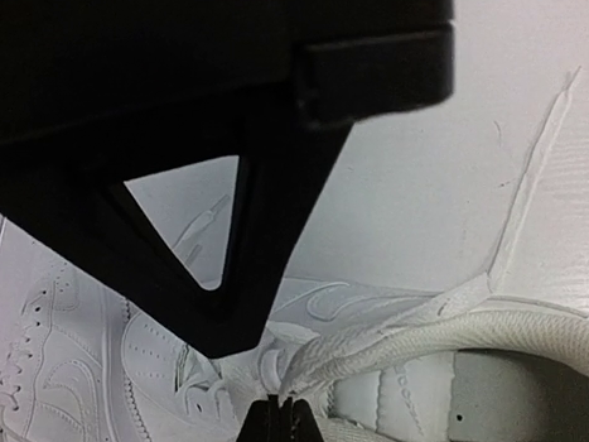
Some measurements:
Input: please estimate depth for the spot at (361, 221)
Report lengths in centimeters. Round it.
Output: 25 centimeters.
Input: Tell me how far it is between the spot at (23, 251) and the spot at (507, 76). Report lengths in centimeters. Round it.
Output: 51 centimeters.
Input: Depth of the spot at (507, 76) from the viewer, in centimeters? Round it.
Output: 23 centimeters.
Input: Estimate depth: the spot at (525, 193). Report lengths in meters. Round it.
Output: 0.21 meters.
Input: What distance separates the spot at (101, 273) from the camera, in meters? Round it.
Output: 0.08 meters.
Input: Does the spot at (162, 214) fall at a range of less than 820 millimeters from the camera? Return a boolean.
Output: True
